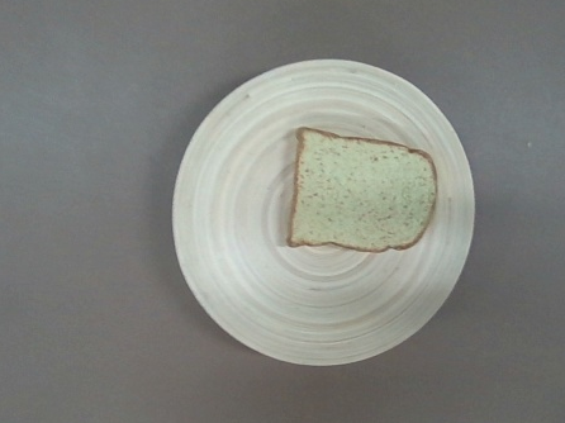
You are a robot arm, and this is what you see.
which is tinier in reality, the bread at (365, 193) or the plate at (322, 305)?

the bread

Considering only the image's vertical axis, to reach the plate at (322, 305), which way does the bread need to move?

down

